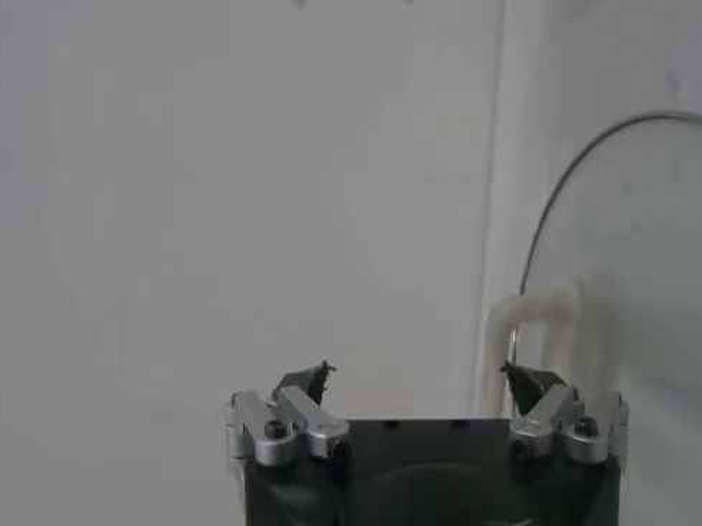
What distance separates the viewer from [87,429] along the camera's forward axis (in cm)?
50.9

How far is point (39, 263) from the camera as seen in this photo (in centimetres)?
49.1

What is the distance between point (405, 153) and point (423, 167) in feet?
0.084

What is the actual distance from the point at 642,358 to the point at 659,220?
0.067 metres

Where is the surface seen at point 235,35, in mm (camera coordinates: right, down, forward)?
(-117, -232, 491)

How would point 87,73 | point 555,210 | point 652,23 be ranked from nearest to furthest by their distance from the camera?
1. point 652,23
2. point 555,210
3. point 87,73

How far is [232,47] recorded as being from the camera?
49.2cm

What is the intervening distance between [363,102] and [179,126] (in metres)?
0.191

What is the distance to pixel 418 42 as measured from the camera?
50.1cm

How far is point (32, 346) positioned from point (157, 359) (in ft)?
0.390

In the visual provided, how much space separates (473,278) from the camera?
516 mm

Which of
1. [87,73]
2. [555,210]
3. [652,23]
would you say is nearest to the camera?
[652,23]

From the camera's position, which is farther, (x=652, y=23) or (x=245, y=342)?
(x=245, y=342)

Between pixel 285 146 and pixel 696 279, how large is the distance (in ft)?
1.329

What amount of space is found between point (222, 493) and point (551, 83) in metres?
0.521

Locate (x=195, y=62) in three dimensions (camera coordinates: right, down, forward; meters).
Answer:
(-0.156, -0.203, 0.489)

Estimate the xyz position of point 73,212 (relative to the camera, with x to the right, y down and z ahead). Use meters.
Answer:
(-0.273, -0.050, 0.490)

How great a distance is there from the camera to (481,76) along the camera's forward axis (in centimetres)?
50.5

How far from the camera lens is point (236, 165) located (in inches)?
19.72

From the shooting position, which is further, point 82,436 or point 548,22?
point 82,436

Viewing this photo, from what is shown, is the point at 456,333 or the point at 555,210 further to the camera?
the point at 456,333

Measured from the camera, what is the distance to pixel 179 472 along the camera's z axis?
0.521 m

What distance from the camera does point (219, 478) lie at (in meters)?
0.526
